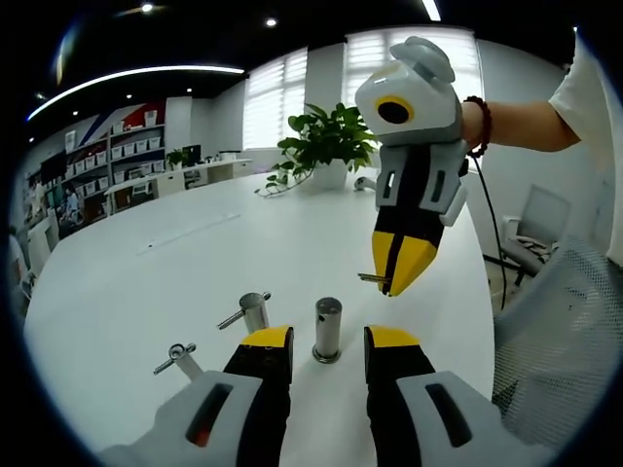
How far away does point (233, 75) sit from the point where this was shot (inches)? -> Around 121.9 inches
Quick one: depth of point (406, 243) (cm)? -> Around 13.7 centimetres
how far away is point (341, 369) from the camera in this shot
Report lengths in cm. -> Around 15.4 centimetres
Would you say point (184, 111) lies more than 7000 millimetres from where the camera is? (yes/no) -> No
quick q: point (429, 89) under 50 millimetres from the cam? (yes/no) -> No
